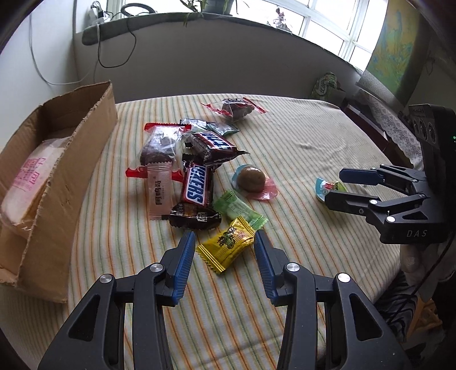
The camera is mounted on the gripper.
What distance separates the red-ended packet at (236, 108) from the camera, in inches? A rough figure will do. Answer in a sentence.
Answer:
Along the camera's viewing axis, the red-ended packet at (236, 108) is 9 in out.
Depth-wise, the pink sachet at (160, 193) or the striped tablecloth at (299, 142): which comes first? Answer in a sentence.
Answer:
Between the pink sachet at (160, 193) and the striped tablecloth at (299, 142), the one closer to the camera is the pink sachet.
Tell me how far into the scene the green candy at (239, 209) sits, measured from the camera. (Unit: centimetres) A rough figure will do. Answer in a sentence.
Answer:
The green candy at (239, 209) appears at a camera distance of 15 cm.
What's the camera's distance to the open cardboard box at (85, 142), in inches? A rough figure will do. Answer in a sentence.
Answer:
The range from the camera to the open cardboard box at (85, 142) is 5 in.
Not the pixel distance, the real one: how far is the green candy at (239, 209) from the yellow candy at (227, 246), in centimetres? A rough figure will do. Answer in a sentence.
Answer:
The Euclidean distance from the green candy at (239, 209) to the yellow candy at (227, 246) measures 4 cm.
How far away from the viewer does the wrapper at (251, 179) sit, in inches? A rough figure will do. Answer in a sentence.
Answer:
The camera sees the wrapper at (251, 179) at a depth of 7 in.
